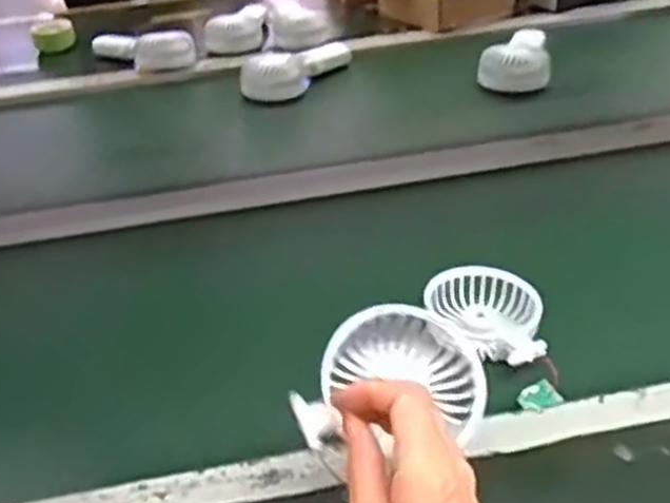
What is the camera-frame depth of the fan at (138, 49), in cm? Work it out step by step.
Edges: (92, 53), (196, 47)
Physical span across the view: about 15.5 cm
Apparent span = sqrt((196 - 92)^2 + (53 - 47)^2) = 104 px
Focal length: about 810 px
Distance = focal length * physical span / apparent span = 810 * 15.5 / 104 = 120.7 cm
